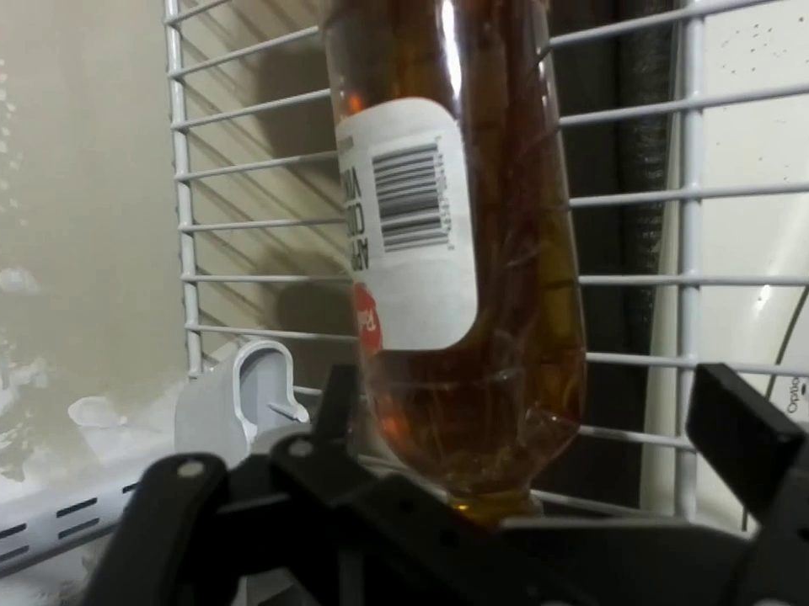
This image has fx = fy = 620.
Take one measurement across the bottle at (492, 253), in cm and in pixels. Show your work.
Actual size ~ 6.4 cm
Opposite edges: (351, 269), (573, 244)
Size in the image = sqrt((573 - 351)**2 + (269 - 244)**2) = 223 px
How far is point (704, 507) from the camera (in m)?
0.326
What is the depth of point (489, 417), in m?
0.162
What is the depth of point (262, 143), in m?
0.389
